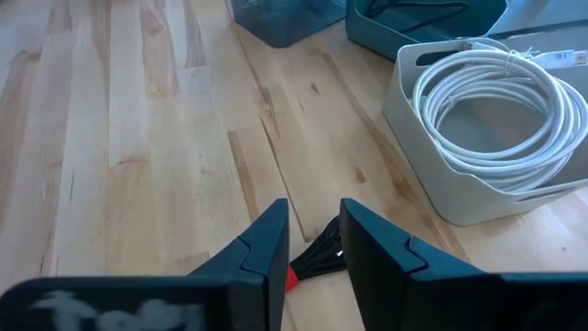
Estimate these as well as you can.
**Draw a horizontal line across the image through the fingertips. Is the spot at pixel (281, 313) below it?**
yes

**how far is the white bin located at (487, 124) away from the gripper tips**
14.0 inches

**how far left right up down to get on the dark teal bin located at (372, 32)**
right 4.0 inches and up 3.2 inches

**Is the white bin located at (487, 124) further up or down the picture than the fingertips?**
up

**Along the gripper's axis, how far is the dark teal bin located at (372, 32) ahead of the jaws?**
14.5 inches

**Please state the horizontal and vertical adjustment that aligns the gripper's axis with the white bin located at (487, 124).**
right 9.1 inches and down 1.1 inches

